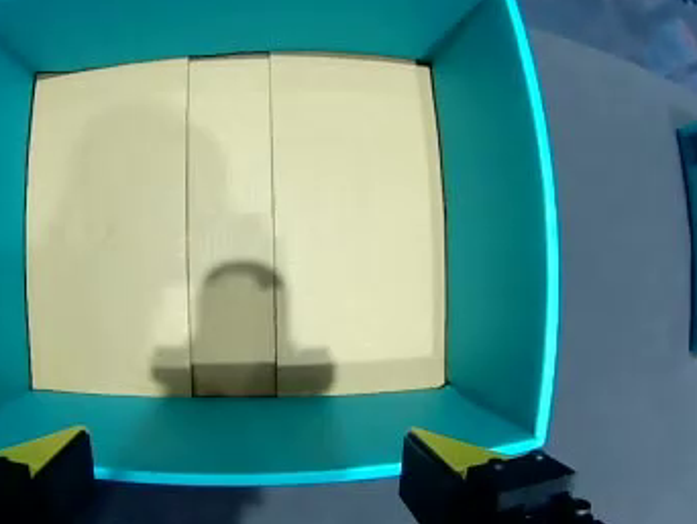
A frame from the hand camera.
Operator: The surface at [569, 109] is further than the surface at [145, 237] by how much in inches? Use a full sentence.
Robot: The surface at [569, 109] is farther from the camera than the surface at [145, 237] by 3.9 inches.
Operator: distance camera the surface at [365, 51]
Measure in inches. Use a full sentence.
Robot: The range from the camera to the surface at [365, 51] is 13.4 inches.
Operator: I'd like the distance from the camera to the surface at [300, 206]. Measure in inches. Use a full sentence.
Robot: The camera is separated from the surface at [300, 206] by 13.1 inches.
